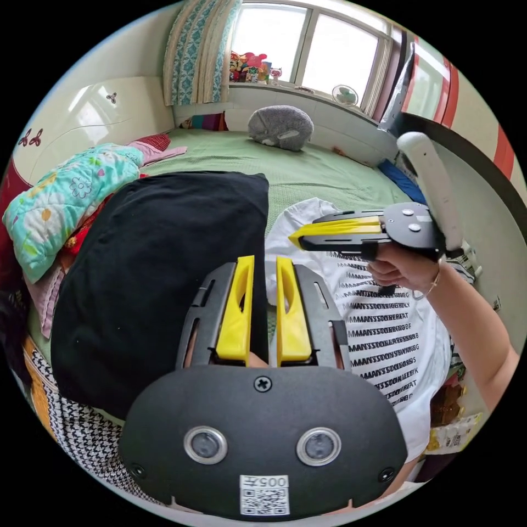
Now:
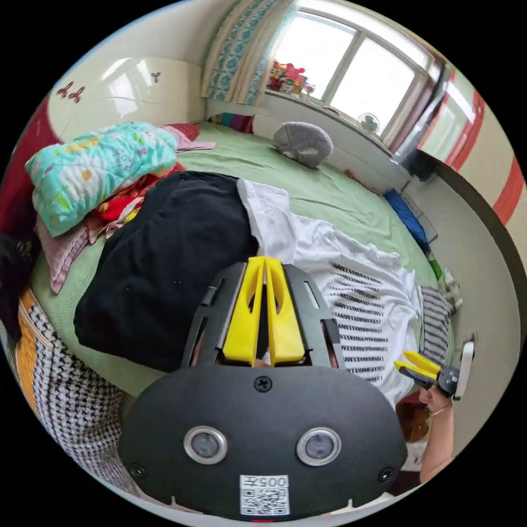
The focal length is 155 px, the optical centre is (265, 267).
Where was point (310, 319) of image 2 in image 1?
moved
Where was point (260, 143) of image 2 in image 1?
[236, 137]
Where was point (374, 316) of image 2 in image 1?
[399, 309]
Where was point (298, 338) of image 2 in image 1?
moved
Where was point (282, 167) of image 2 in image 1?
[264, 155]
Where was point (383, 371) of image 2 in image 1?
[417, 374]
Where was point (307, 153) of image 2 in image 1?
[288, 137]
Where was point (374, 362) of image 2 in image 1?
[406, 366]
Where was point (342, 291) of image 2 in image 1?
[358, 287]
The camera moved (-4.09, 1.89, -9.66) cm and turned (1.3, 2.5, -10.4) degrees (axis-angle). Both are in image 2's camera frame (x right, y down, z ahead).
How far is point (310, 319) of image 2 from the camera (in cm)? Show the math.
Match in image 1: it moved, so can't triangulate
Depth ~ 7.7 cm
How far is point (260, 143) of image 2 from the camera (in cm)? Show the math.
Match in image 1: (236, 137)
Lens distortion: too large to triangulate
Depth ~ 109.9 cm
